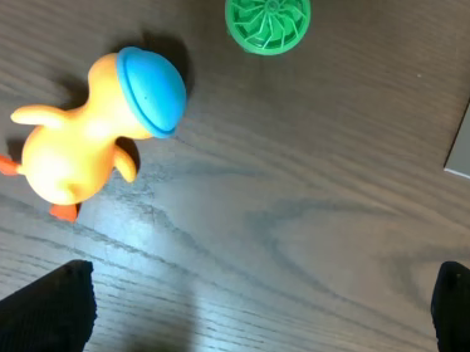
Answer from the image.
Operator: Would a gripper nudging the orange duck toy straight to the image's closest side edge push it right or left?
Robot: left
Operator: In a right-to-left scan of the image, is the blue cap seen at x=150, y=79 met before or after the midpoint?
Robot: after
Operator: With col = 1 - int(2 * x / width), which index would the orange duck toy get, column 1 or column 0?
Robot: column 1
